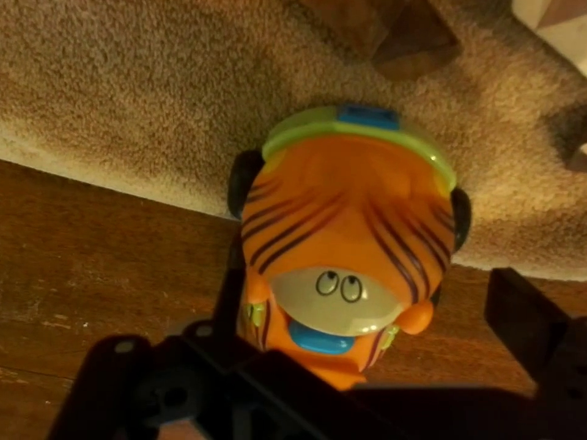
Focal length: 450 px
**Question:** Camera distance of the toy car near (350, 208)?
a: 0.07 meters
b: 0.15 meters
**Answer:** b: 0.15 meters

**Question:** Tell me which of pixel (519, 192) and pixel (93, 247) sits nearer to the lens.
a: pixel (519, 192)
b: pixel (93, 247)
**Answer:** a: pixel (519, 192)

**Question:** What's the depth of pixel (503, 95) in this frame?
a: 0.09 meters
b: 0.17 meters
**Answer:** b: 0.17 meters

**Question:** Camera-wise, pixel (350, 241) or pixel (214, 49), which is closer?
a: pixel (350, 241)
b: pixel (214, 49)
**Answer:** a: pixel (350, 241)

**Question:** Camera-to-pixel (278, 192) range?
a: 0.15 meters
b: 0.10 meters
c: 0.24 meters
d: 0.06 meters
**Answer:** a: 0.15 meters

